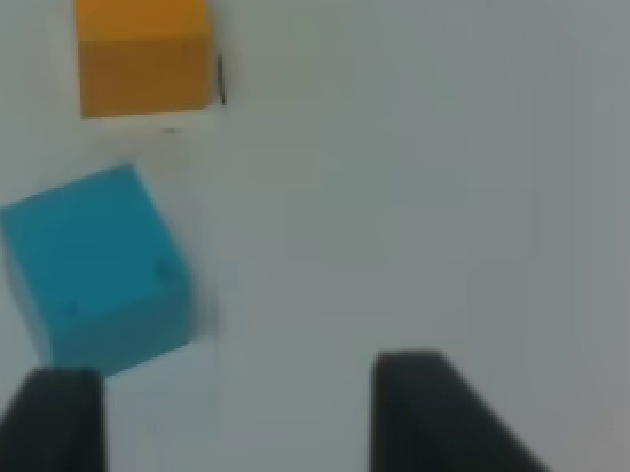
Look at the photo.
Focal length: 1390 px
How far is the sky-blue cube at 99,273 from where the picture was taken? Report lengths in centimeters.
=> about 36.6 cm
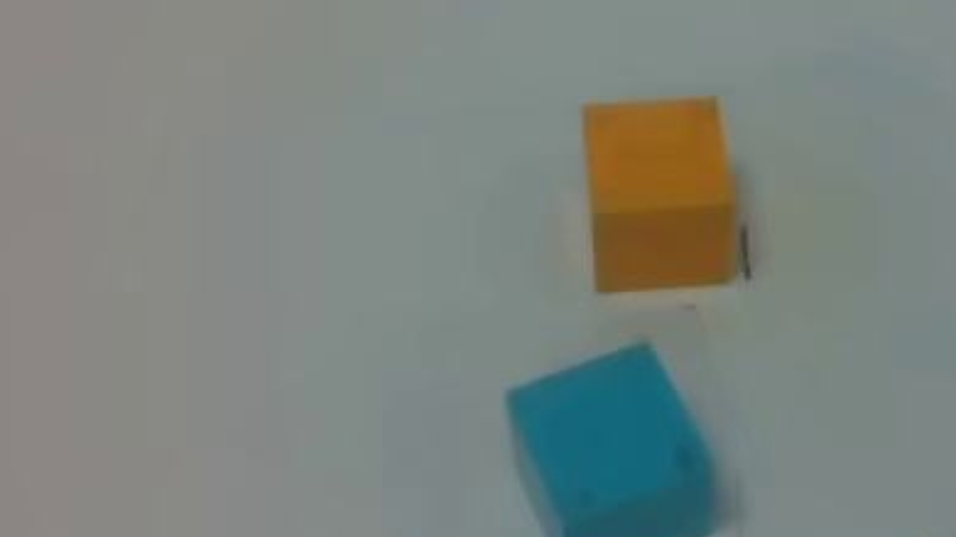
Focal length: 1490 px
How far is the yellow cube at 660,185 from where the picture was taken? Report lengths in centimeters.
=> about 41.9 cm
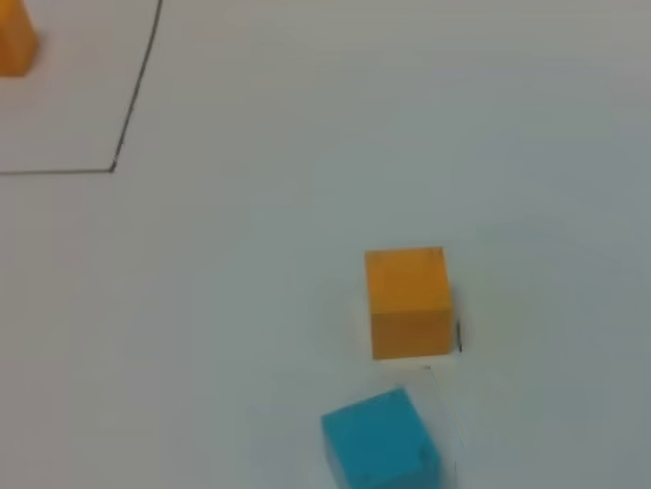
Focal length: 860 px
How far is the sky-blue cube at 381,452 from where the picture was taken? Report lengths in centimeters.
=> about 36.7 cm
